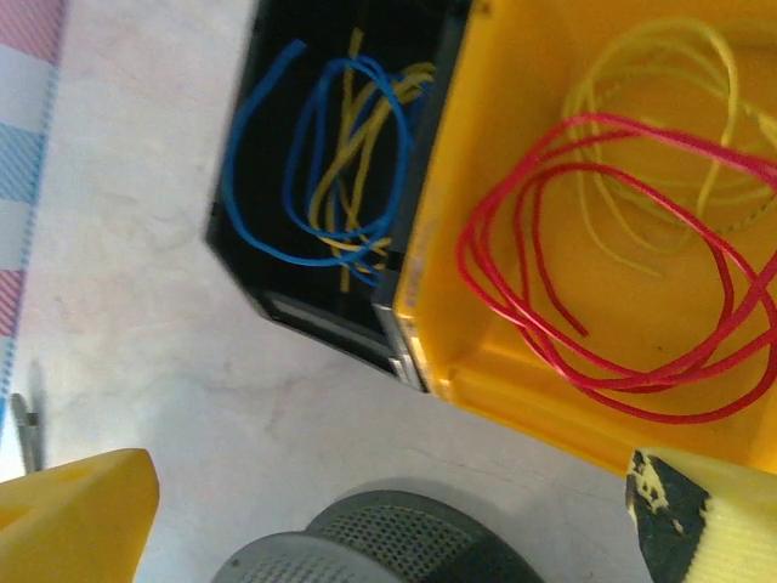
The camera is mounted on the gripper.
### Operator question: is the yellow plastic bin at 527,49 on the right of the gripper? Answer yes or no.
yes

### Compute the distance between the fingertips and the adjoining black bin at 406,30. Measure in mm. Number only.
225

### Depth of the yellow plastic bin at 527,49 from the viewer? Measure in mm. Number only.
171

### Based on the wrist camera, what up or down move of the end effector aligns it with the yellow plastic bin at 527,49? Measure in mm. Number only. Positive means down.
-76

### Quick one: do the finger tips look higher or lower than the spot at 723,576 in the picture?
higher

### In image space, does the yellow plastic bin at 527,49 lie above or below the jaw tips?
above

